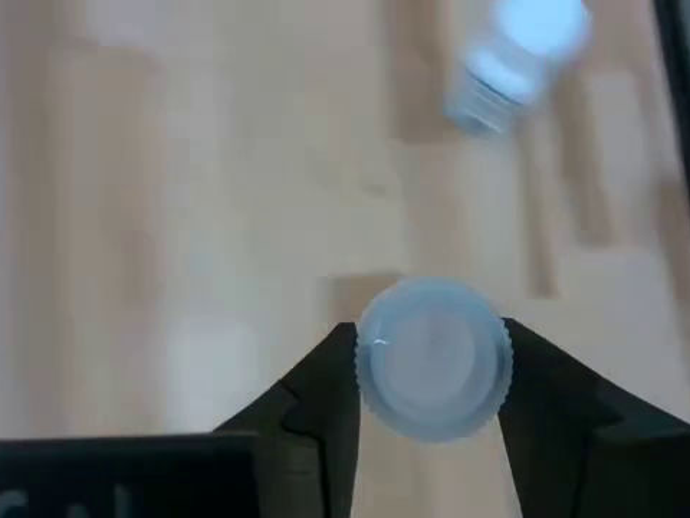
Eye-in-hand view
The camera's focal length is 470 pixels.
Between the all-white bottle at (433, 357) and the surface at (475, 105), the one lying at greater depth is the surface at (475, 105).
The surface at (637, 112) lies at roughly 282 mm from the camera.
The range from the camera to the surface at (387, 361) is 90 mm.
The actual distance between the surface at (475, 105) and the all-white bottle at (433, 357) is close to 195 mm.
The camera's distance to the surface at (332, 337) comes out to 97 mm.
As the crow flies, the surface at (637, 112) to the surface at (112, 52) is 319 mm.
